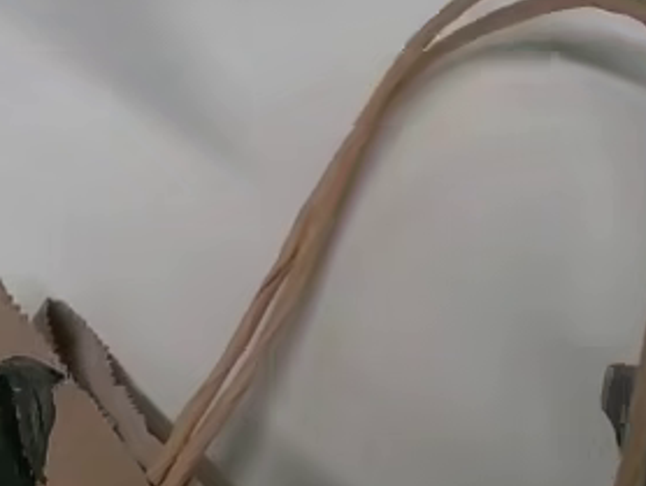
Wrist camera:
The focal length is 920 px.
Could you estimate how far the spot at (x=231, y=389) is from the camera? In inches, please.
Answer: The depth is 6.1 in.
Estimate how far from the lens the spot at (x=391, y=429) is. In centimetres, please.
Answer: 13.8 cm, roughly.
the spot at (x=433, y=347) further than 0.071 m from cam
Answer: Yes
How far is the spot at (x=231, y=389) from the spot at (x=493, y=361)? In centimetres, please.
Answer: That's roughly 4.7 cm.
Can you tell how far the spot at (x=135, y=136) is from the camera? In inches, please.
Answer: I'd estimate 7.4 in.
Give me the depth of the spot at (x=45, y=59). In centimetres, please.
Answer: I'd say 21.5 cm.
